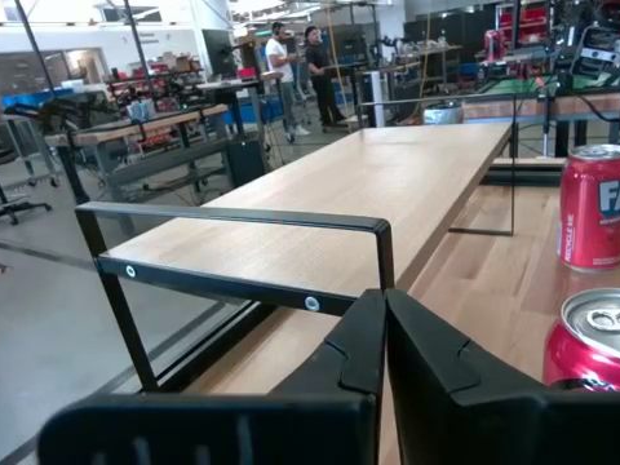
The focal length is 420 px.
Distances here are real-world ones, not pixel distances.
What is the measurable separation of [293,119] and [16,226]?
10.215ft

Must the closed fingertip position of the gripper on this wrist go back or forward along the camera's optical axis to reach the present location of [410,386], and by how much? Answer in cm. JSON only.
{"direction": "back", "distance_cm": 3.0}

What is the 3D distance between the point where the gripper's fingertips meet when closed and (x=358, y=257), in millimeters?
101

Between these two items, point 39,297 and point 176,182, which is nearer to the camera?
point 39,297

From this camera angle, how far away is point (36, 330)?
92.52 inches

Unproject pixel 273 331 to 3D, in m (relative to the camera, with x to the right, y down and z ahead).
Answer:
(-0.036, 0.098, 0.420)

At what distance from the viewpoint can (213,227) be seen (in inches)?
11.47

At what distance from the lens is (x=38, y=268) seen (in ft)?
10.431

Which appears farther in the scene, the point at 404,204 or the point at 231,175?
the point at 231,175

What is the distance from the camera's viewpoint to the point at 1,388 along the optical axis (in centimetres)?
190.8

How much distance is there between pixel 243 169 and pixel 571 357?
12.178 ft

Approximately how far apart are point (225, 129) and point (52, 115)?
1.409 m

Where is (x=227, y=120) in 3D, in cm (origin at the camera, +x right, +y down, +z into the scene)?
(-86.6, -119.7, 458.5)

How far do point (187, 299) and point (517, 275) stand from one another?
215.4cm

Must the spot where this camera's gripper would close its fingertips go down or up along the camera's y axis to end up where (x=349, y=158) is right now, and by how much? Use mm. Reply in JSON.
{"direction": "up", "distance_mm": 95}

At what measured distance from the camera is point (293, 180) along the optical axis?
0.378m

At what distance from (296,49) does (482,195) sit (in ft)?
14.826

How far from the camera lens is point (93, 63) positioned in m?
4.275

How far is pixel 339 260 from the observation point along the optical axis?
0.209 meters

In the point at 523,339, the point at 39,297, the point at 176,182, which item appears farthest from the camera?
the point at 176,182

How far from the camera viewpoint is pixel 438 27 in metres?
4.285

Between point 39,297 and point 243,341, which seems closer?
point 243,341

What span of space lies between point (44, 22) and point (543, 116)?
14.673ft

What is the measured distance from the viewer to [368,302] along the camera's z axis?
0.095 metres

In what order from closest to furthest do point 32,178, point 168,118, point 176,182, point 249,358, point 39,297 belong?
point 249,358 → point 39,297 → point 168,118 → point 176,182 → point 32,178

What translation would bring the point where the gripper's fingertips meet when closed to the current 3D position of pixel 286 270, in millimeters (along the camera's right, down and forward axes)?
(-31, -1, 100)

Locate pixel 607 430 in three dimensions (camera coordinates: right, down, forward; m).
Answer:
(0.026, 0.017, 0.033)
